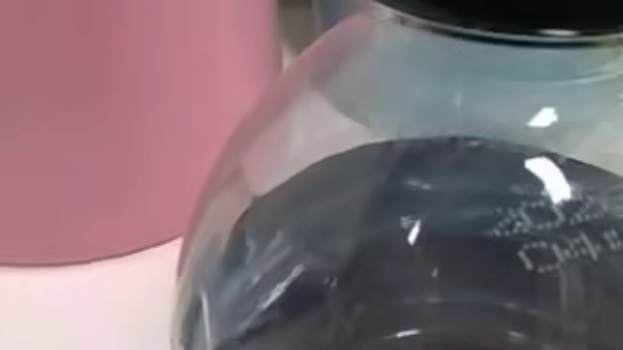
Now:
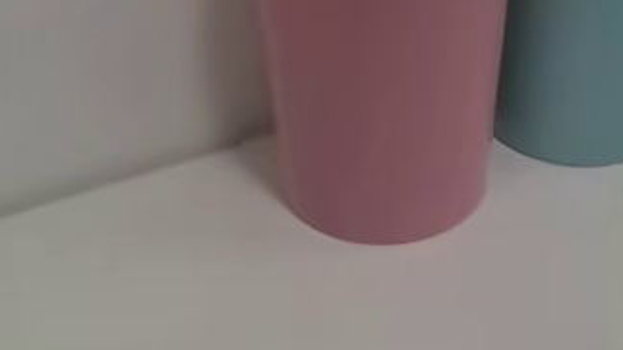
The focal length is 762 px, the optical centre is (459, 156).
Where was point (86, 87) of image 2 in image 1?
out of view
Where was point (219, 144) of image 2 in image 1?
out of view
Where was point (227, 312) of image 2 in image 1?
out of view
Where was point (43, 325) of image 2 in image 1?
out of view
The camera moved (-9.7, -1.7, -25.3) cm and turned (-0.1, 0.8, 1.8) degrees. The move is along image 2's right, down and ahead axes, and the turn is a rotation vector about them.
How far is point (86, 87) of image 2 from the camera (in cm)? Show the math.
Match in image 1: out of view, so can't triangulate
Depth by eye: about 50.5 cm
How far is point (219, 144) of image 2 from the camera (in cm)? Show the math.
Match in image 1: out of view, so can't triangulate
Depth by eye: about 58.5 cm
